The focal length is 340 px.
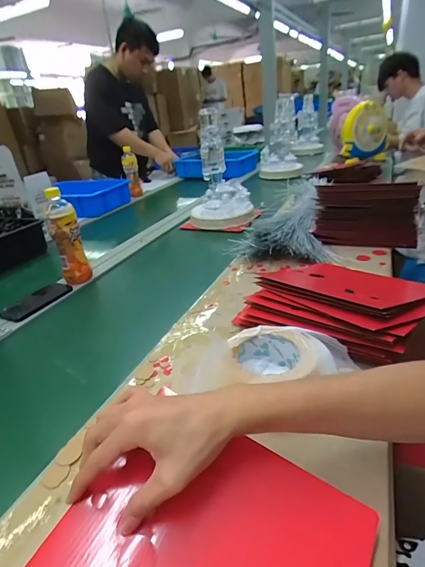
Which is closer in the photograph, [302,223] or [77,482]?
[77,482]

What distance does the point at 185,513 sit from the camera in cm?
28.1

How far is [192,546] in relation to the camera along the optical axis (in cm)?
26.8

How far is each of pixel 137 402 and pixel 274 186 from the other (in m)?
1.570

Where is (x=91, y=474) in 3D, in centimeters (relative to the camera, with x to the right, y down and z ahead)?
(-9.6, 15.1, 26.9)

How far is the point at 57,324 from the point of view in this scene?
0.663m

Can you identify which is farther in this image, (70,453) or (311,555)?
(70,453)

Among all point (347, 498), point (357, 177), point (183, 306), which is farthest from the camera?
point (357, 177)

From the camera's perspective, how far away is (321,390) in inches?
11.50

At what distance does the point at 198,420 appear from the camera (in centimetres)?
27.0

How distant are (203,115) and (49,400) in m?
0.899

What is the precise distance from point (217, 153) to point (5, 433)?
2.938 feet

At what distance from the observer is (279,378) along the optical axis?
15.38 inches

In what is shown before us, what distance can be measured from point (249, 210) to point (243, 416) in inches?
36.26

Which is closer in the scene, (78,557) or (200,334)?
(78,557)

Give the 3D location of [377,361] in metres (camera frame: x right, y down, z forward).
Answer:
(0.210, 0.099, 0.435)

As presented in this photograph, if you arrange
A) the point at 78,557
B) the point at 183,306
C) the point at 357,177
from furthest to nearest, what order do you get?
the point at 357,177
the point at 183,306
the point at 78,557

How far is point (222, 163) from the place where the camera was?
108.5 cm

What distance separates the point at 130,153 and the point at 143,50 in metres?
0.802

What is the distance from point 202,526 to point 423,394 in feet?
0.713

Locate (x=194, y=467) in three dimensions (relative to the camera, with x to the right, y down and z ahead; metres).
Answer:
(-0.014, 0.138, 0.256)

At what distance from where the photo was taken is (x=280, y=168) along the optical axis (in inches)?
66.98

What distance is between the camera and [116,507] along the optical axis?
0.281 meters
